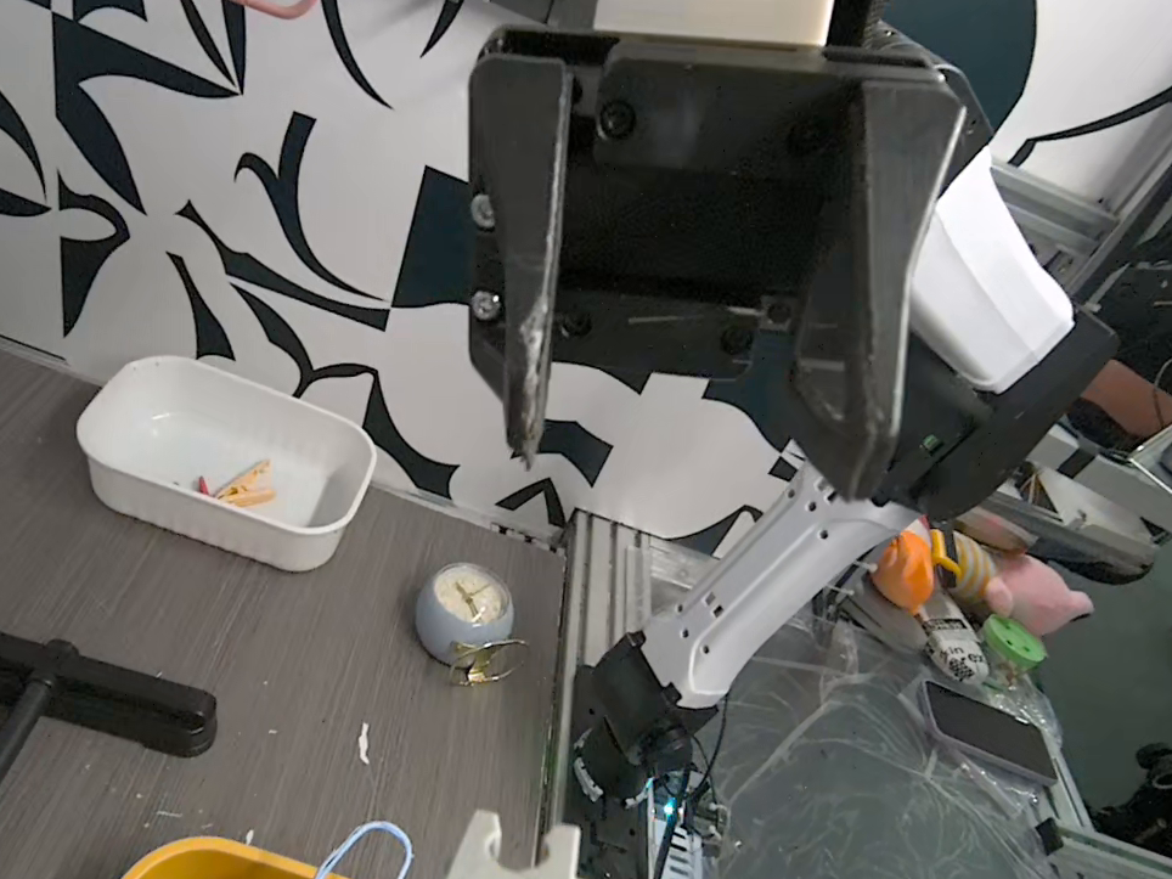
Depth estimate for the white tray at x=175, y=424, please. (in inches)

31.6

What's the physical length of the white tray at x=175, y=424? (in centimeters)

25.2

